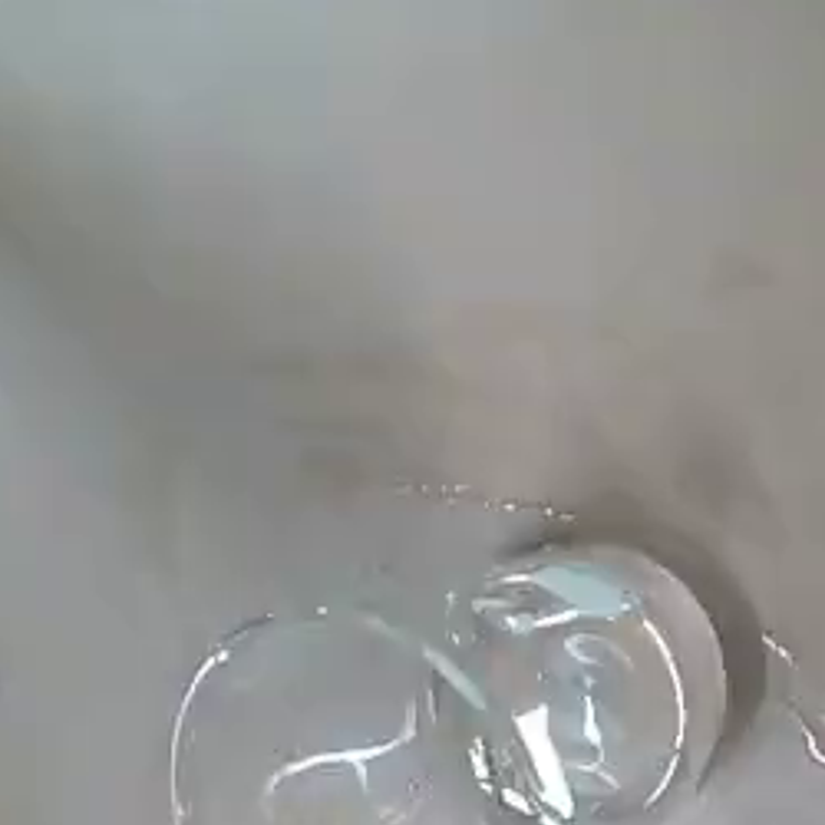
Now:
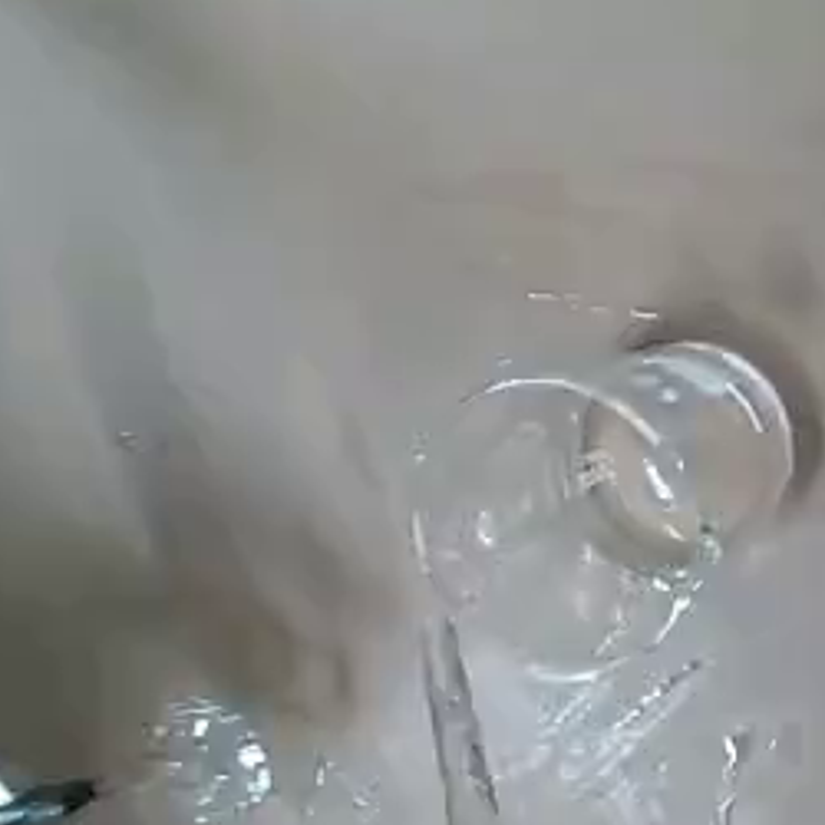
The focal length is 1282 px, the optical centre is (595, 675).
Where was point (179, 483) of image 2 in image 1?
[3, 714]
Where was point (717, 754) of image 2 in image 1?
out of view
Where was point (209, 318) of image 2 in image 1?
[32, 519]
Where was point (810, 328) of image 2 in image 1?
[738, 525]
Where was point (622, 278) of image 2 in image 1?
[502, 466]
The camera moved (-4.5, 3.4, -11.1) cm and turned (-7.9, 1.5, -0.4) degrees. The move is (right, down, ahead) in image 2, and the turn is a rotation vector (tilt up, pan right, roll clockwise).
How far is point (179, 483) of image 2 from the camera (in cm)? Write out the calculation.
In image 1: (3, 714)
Lens distortion: small
With the camera's turn undone = (3, 714) rotated by (7.9, -1.5, 0.4) degrees = (-41, 532)
Shift in x = -41 − 179 = -220 px
Pixels from centre = -41 − 595 = -636 px
Depth = (focal length × move right − pixels from centre × move ahead) ÷ shift = (1282 × (-4.5) − (-636) × (-11.1)) ÷ (-220) = (-5769 − 7059.6) ÷ (-220) = -12828.6 ÷ (-220) = 58.3 cm
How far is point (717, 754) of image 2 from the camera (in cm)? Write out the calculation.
In image 1: out of view, so can't triangulate
Depth by eye ≈ 51.6 cm
